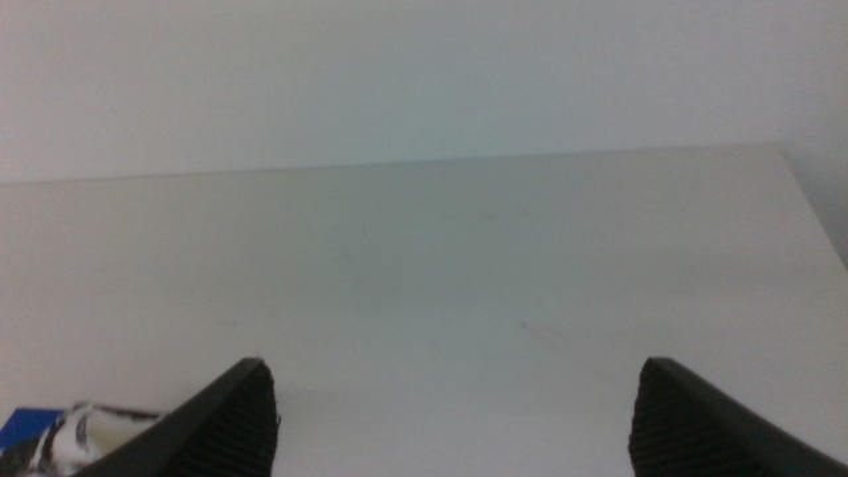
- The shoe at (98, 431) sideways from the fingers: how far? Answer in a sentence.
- I'd say 21.3 centimetres to the left.
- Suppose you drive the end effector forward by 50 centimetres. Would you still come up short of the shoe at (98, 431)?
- no
